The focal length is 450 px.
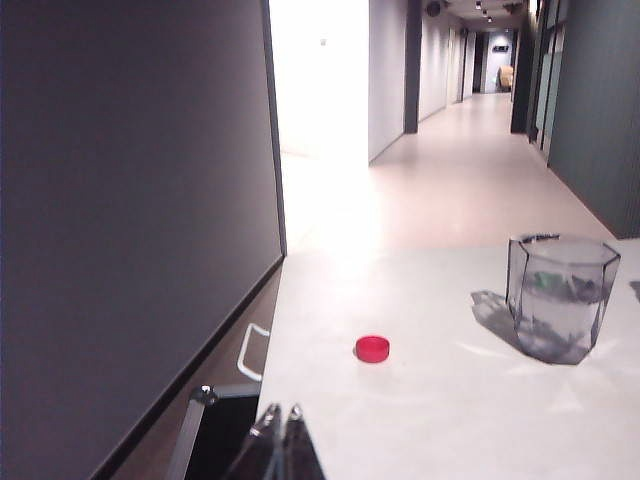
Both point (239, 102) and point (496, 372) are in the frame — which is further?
point (239, 102)

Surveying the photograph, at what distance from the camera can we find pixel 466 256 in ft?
2.20

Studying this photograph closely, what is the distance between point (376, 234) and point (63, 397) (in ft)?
7.65

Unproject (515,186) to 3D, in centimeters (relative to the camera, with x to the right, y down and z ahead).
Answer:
(171.3, -50.2, 417.8)

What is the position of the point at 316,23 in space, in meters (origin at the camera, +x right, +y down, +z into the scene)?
(-0.136, -2.433, 5.095)

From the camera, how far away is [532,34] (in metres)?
6.31

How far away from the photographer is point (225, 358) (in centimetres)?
178.2

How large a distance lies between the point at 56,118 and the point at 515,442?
1.04 meters

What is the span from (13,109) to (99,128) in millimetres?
240

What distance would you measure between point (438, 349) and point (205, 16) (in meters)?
1.61

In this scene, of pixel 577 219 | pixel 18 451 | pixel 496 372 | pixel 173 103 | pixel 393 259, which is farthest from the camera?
pixel 577 219

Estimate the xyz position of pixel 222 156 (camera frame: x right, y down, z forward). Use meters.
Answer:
(-0.419, -0.335, 1.795)

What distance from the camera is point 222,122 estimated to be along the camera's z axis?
5.857ft

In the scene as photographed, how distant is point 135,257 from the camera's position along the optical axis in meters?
1.27

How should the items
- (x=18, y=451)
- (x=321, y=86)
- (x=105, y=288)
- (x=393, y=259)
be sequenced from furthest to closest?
1. (x=321, y=86)
2. (x=105, y=288)
3. (x=18, y=451)
4. (x=393, y=259)

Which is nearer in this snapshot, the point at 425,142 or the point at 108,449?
the point at 108,449

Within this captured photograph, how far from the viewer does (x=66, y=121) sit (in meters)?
1.00

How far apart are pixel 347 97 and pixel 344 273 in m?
4.92

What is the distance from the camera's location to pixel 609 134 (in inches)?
120.73

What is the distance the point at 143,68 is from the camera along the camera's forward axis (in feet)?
4.18

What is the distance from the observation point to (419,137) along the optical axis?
6936mm

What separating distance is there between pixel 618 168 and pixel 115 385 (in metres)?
3.05

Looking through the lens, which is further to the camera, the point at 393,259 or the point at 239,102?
the point at 239,102
